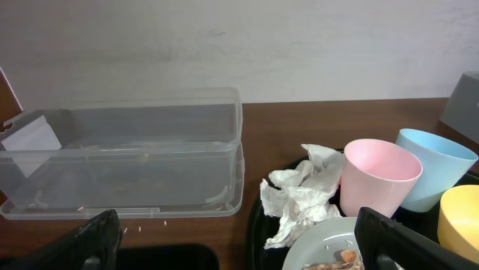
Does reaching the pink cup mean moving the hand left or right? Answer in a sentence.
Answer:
To center on the pink cup, the arm must translate right.
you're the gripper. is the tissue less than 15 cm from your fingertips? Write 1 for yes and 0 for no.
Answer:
0
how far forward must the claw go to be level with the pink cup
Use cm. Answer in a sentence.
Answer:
Projected onto the approach axis, the distance from the fingertips to the pink cup comes to 12.6 cm.
